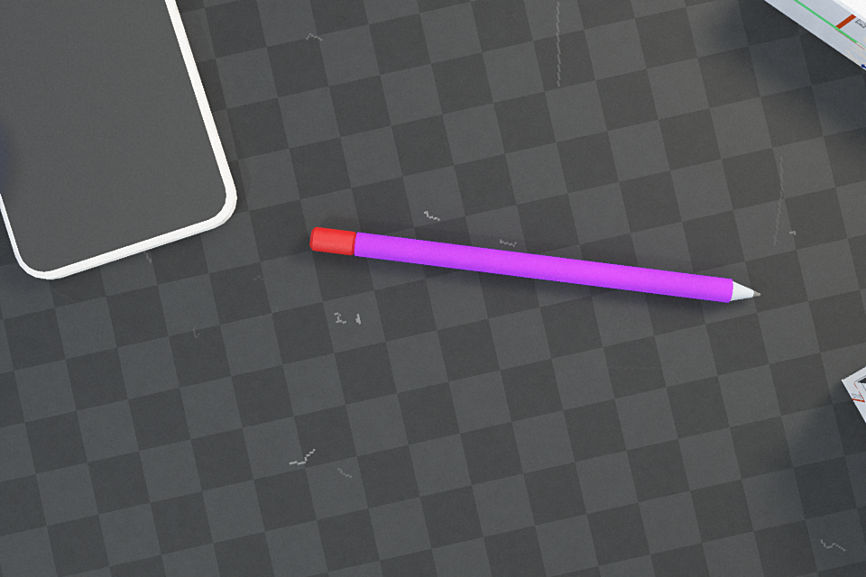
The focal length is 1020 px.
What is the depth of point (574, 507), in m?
0.33
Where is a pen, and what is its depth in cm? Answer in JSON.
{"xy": [528, 265], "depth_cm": 32.9}
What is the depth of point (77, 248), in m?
0.33
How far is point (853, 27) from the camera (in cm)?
31.8
